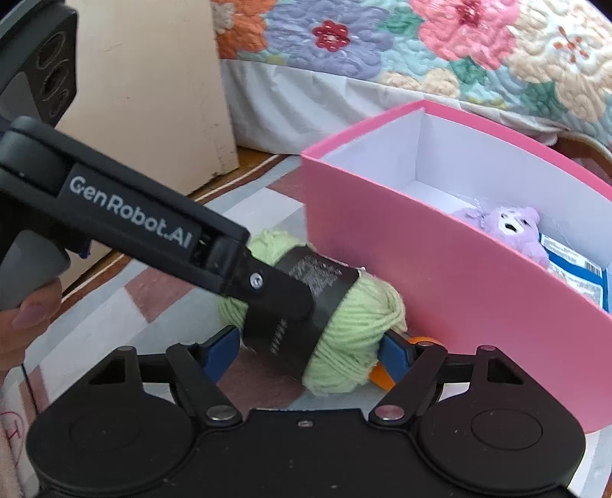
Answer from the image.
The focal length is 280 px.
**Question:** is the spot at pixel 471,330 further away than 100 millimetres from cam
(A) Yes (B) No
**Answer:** A

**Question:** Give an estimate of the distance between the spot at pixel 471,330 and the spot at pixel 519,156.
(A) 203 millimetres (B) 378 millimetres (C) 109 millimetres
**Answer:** A

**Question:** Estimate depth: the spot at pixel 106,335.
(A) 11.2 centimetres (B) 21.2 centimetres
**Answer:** B

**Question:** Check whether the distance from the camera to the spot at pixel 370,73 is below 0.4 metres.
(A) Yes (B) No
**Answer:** A

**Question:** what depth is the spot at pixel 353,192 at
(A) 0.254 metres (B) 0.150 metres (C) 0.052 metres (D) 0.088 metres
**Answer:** B

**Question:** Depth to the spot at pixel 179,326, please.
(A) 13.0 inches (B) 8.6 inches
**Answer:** B

